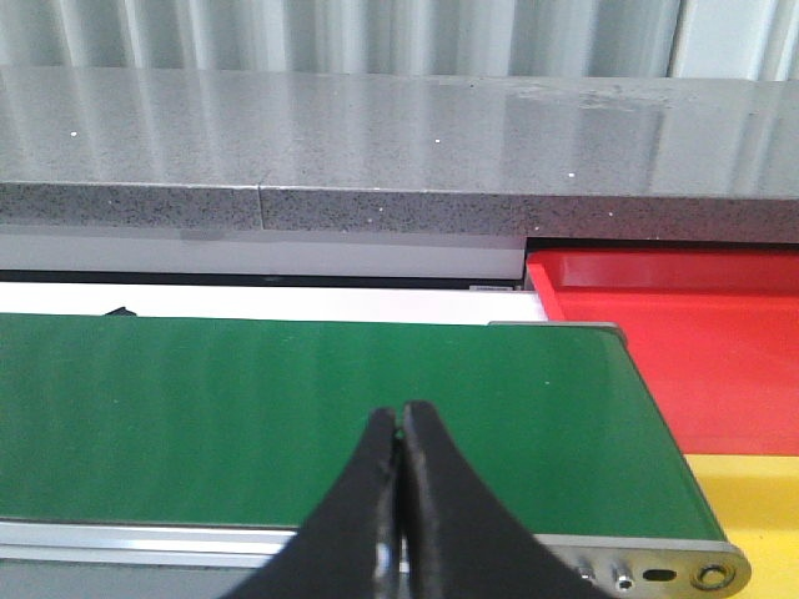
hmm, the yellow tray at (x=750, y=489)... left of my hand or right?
right
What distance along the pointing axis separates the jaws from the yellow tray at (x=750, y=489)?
6.3 in
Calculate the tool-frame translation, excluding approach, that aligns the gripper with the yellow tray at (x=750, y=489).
right 6.9 in, then down 5.3 in
